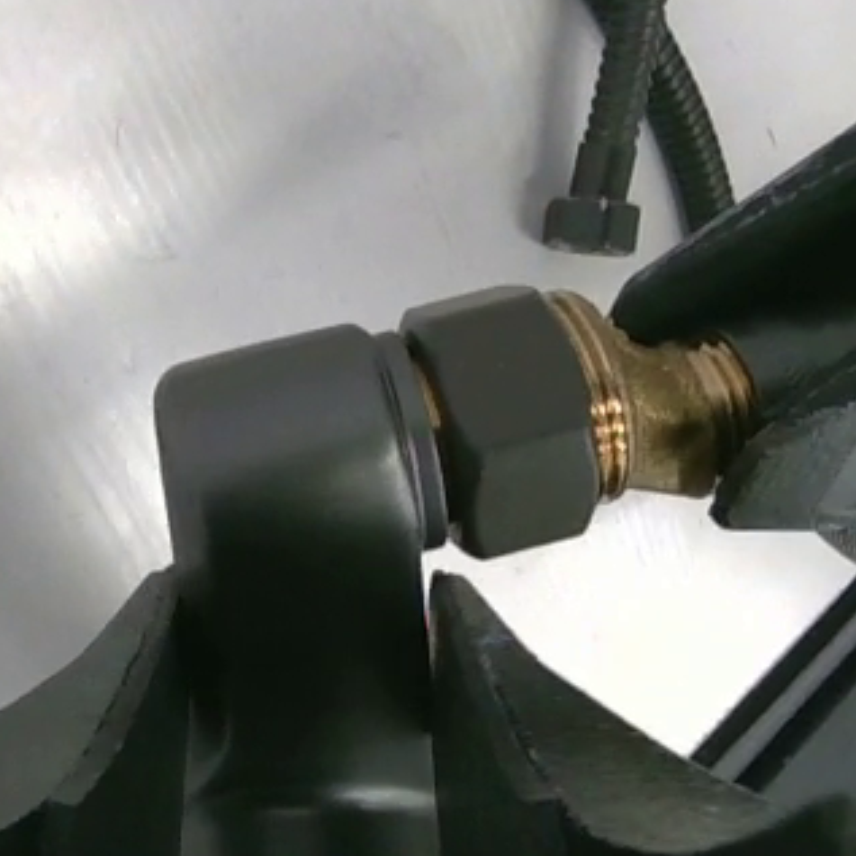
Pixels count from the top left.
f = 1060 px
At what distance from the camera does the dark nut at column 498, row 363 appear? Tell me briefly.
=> 0.119 m or so.
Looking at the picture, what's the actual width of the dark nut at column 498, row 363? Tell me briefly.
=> 0.017 m, roughly.
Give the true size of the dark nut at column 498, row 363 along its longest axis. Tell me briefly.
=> Best guess, 0.029 m.
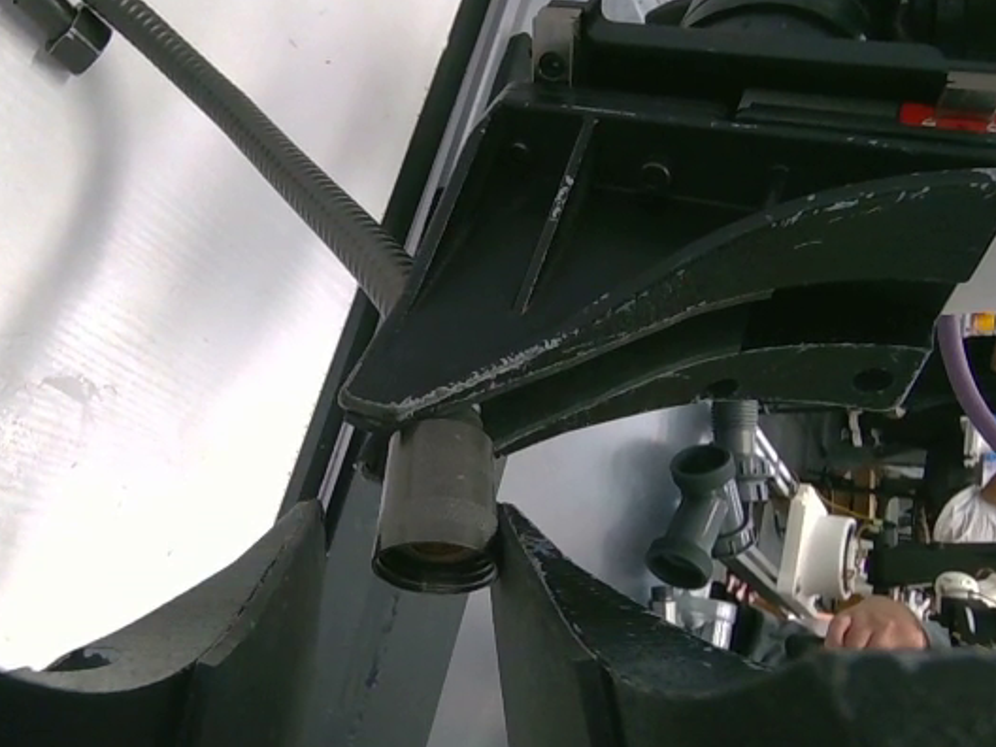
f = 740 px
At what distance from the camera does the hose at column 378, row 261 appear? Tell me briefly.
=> 0.169 m or so.
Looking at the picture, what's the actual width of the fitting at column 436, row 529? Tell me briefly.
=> 0.020 m, roughly.
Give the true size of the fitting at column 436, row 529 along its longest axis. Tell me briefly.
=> Best guess, 0.033 m.
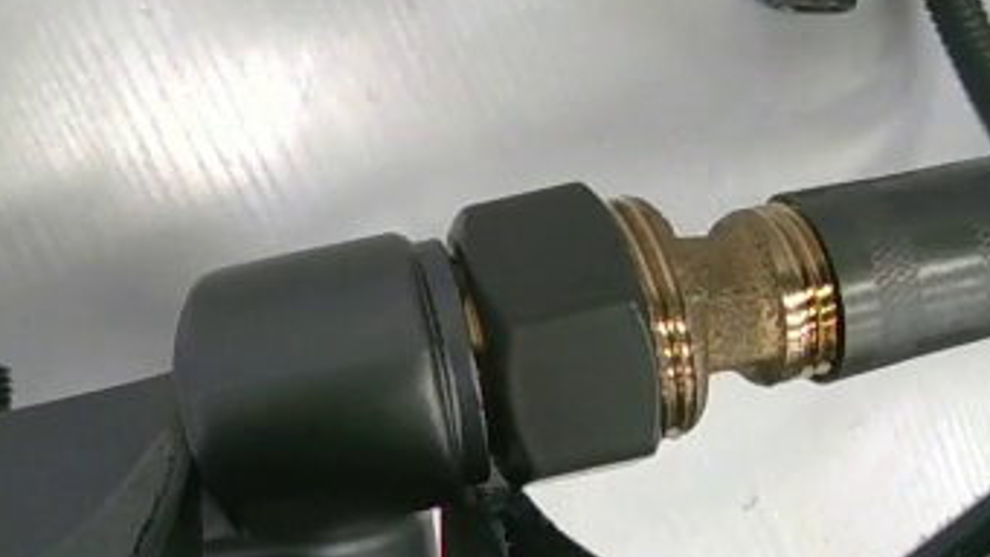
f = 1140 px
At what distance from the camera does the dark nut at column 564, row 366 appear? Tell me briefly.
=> 0.118 m or so.
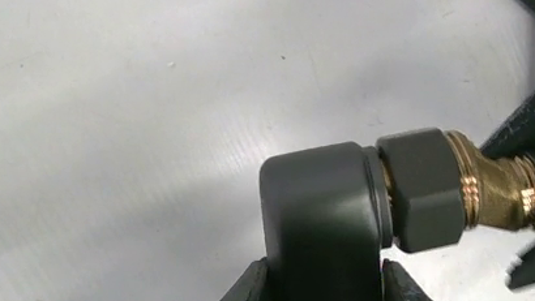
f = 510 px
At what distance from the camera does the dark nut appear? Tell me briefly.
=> 0.120 m or so.
